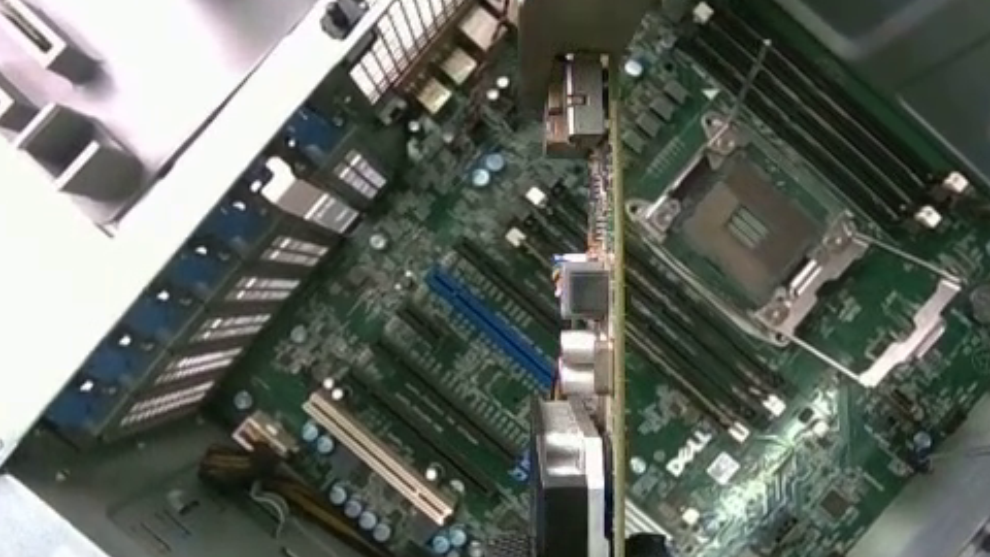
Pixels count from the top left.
Q: Which horizontal direction must the square processor socket at pixel (743, 225) itself travel to be centred in the picture?
A: left
Q: Is the gripper opening of 3 centimeters wide enough to fit around the square processor socket at pixel (743, 225)?
A: no
Q: On the screen, which way vertically is the motherboard at pixel (826, 314) from the square processor socket at pixel (743, 225)? Up or down?
A: down
